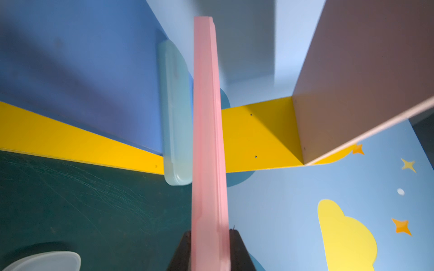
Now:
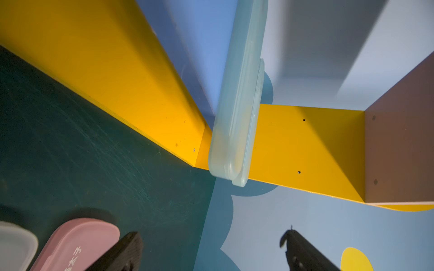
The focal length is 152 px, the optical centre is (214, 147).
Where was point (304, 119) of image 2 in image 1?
[251, 114]
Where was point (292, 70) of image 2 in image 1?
[234, 78]
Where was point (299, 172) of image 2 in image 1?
[256, 156]
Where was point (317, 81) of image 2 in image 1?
[256, 80]
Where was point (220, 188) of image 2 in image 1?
hidden
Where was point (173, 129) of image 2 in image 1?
[150, 156]
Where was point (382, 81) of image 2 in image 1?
[300, 68]
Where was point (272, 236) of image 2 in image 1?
[262, 211]
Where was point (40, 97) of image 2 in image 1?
[57, 173]
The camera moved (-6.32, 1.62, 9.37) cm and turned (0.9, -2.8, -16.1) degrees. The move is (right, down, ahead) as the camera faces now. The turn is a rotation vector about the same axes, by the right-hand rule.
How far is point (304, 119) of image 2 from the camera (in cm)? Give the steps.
Same point in image 1: (251, 114)
Lens distortion: small
Corrected for the turn = (251, 114) rotated by (-0.9, 2.8, 16.1) degrees = (266, 129)
Parallax in x = 266 - 304 = -38 px
Pixels from centre = 266 - 214 = 52 px
Depth = (focal length * move right - pixels from centre * move ahead) / parallax = (152 * (-6.32) - 52 * 9.37) / (-38) = (-960.64 - 487.24) / (-38) = -1447.88 / (-38) = 38.1 cm
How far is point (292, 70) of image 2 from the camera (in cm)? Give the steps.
Same point in image 1: (234, 78)
Lens distortion: small, but non-square pixels can throw off triangulation
Depth by eye: about 40.8 cm
